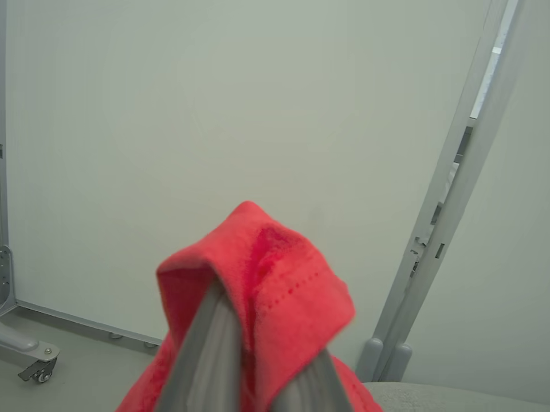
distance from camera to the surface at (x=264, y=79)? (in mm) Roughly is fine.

548 millimeters

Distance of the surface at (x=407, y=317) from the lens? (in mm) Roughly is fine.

676 millimeters

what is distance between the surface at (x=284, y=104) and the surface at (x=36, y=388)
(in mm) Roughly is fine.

842 millimeters

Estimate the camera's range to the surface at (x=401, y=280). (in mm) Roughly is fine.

658 millimeters

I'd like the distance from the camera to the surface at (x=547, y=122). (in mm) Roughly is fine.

560 millimeters

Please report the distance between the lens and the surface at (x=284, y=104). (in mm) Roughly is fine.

563 millimeters

